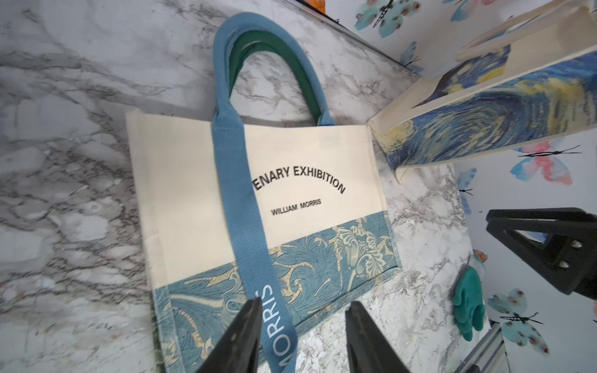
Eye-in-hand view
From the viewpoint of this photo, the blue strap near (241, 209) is 23.4cm away.
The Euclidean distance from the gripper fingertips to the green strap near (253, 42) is 32.6cm.
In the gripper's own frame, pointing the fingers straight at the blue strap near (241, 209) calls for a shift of 6.7cm to the left and 3.5cm down.
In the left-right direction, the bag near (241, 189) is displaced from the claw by 6.8cm to the left.
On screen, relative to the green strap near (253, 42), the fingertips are lower.
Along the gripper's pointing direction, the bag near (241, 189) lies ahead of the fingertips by 14.9cm.
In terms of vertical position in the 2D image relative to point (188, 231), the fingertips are further down.
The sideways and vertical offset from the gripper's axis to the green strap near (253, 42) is 6.7cm to the left and 13.0cm up.
